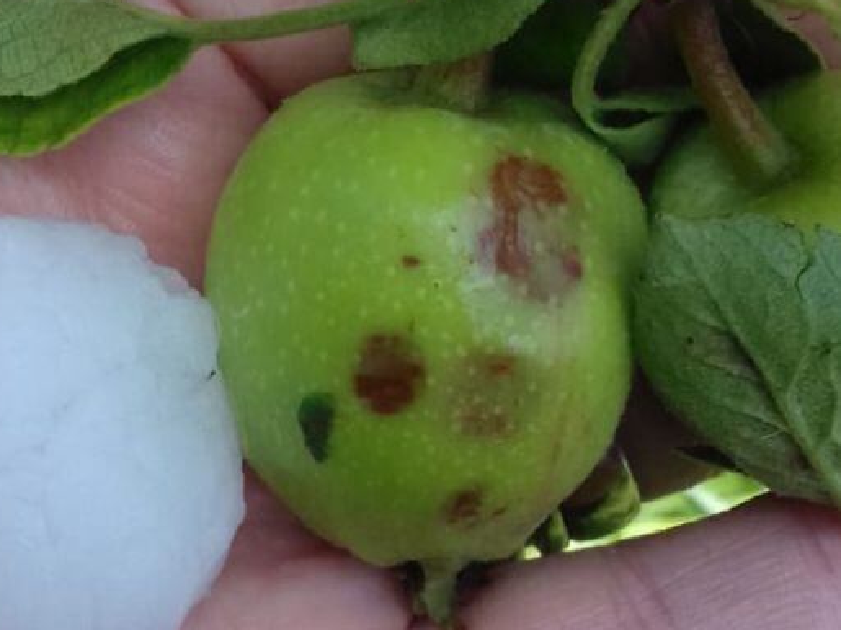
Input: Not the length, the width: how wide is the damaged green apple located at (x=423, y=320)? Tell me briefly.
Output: About 3.5 cm, judging by the image.
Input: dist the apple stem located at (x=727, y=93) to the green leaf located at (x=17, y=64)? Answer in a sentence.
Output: I'd say 6.6 cm.
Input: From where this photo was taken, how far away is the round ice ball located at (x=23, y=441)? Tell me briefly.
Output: Maybe 21.1 cm.
